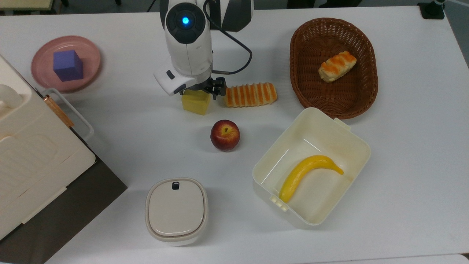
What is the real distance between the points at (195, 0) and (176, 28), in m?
0.10
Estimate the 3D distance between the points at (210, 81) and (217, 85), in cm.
2.0
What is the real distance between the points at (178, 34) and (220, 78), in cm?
25.1
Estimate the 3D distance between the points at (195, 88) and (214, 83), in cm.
6.0
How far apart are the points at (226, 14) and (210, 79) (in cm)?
18.7
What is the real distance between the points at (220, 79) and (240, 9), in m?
0.21
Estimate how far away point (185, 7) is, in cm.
56.6
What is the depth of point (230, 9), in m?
0.62
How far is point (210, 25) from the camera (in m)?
0.65
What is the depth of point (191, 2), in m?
0.58
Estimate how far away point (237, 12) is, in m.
0.63
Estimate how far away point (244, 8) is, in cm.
62.8
